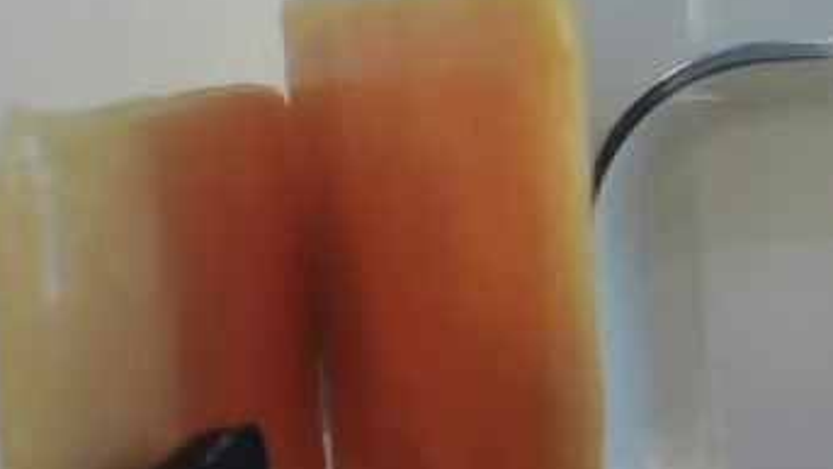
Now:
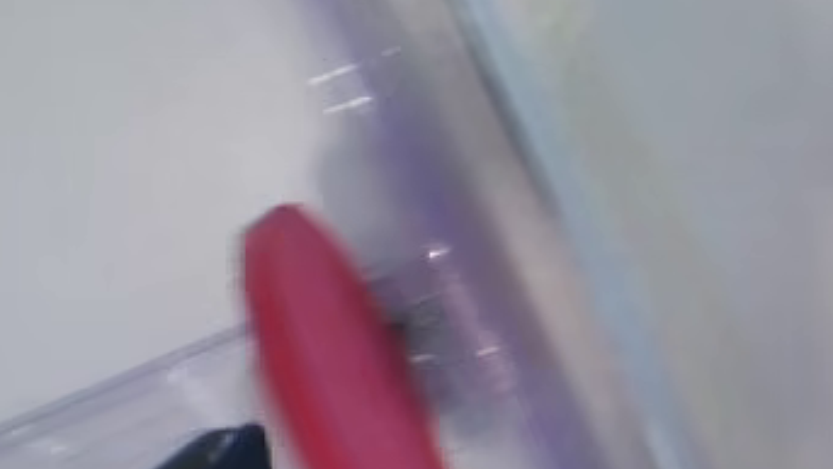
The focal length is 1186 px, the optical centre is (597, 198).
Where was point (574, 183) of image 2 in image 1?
out of view
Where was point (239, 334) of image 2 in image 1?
out of view
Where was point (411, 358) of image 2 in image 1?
out of view
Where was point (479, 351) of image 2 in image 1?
out of view
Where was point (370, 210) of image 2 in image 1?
out of view
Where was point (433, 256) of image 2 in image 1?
out of view
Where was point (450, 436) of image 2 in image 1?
out of view
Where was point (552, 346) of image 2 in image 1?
out of view
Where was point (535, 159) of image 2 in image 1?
out of view
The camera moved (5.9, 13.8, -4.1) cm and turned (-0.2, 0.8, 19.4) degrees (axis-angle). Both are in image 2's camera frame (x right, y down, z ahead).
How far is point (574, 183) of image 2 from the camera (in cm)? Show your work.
Match in image 1: out of view, so can't triangulate
Depth ~ 26.4 cm
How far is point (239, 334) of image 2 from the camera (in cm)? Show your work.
Match in image 1: out of view, so can't triangulate
Depth ~ 27.3 cm
